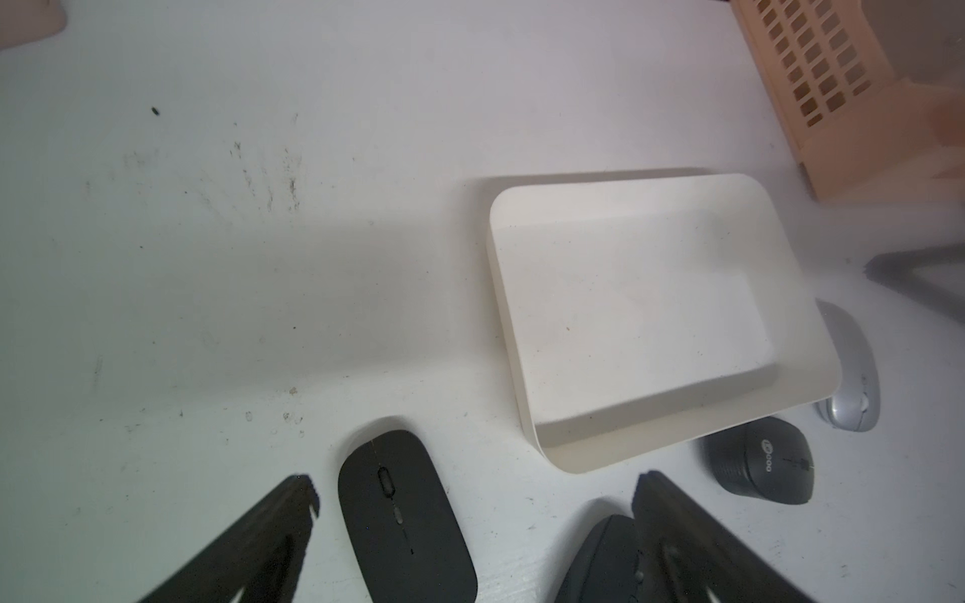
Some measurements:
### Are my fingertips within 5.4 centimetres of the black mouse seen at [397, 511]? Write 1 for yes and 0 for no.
0

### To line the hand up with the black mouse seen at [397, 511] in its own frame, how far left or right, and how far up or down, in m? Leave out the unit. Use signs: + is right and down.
[-0.047, 0.104]

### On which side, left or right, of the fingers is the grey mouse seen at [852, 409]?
right

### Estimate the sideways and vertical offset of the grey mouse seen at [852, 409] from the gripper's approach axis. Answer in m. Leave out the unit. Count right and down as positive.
[0.330, 0.128]

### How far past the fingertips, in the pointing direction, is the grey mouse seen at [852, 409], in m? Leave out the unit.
0.161

